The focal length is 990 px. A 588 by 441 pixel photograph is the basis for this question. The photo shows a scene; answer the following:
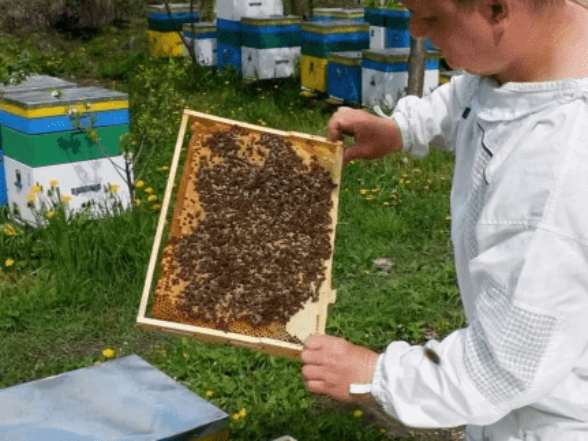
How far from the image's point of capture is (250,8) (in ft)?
40.0

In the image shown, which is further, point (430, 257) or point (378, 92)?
point (378, 92)

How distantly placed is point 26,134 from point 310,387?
13.8 ft

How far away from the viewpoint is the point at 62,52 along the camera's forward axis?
1471cm

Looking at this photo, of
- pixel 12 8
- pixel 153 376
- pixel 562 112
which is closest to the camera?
pixel 562 112

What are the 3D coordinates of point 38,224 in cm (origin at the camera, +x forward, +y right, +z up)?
(595, -150, -2)

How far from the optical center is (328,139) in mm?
2606

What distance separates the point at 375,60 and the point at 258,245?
22.9ft

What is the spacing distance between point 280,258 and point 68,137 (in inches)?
132

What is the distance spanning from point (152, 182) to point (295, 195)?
4.39 m

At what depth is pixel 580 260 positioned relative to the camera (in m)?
1.55

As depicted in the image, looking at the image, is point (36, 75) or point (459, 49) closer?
point (459, 49)

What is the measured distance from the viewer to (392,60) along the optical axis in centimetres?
937

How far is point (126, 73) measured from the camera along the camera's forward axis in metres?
13.2

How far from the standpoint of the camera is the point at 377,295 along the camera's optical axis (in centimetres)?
519

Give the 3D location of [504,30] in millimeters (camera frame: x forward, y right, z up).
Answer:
(1633, 351, 317)

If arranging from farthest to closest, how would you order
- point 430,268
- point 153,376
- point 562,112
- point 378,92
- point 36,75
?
1. point 378,92
2. point 36,75
3. point 430,268
4. point 153,376
5. point 562,112

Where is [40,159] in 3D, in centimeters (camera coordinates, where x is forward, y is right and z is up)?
(577, -145, 35)

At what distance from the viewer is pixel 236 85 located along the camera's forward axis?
38.8ft

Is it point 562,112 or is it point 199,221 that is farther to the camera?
point 199,221

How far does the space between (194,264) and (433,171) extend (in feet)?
16.1

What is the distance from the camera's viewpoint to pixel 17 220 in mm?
6090

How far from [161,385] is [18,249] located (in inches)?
136
